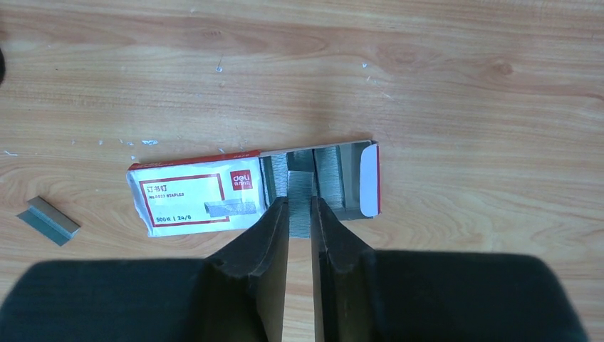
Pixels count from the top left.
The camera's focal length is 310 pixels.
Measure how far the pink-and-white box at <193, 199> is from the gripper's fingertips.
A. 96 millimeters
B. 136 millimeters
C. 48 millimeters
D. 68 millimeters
C
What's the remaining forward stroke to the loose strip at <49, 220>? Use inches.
0.2 inches
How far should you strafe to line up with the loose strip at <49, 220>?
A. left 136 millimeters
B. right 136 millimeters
A
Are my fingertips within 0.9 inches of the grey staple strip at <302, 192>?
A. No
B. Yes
B
